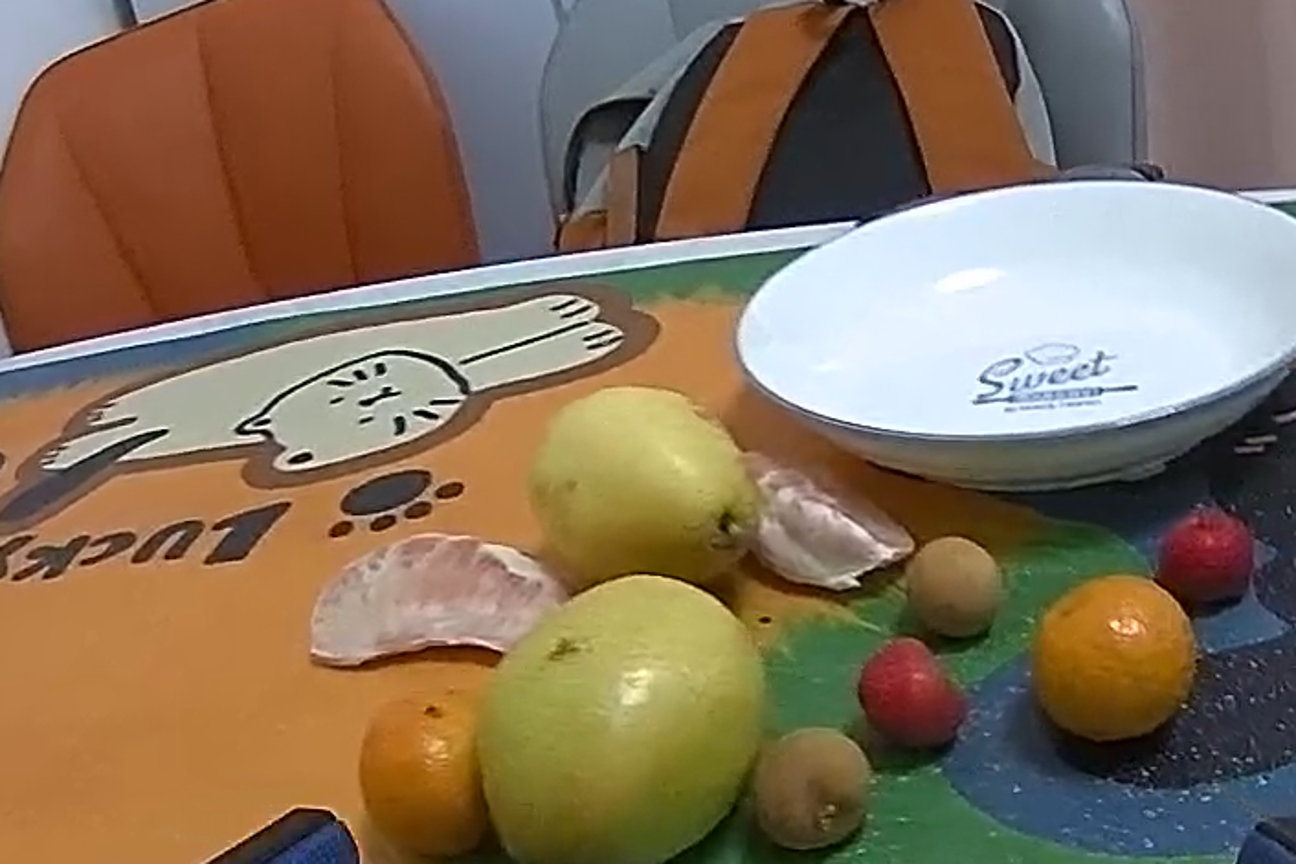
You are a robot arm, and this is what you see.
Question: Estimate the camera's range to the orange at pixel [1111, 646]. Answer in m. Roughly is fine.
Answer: 0.30

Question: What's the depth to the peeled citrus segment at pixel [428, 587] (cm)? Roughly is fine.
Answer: 41

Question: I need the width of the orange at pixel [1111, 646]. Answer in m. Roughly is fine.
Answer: 0.04

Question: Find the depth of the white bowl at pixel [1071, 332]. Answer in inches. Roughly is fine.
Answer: 19

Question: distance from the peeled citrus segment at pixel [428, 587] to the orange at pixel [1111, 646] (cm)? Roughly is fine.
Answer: 21

